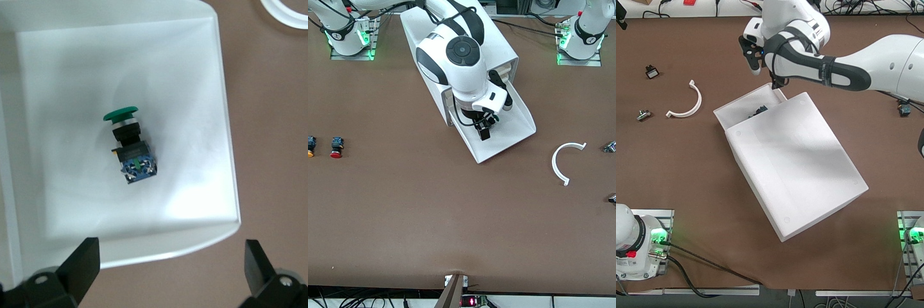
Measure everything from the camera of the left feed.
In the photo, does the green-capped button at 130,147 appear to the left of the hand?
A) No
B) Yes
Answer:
B) Yes
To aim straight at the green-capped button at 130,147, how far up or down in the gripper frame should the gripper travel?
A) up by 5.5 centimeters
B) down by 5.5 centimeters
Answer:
A) up by 5.5 centimeters
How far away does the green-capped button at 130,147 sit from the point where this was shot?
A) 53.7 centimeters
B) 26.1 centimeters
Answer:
B) 26.1 centimeters
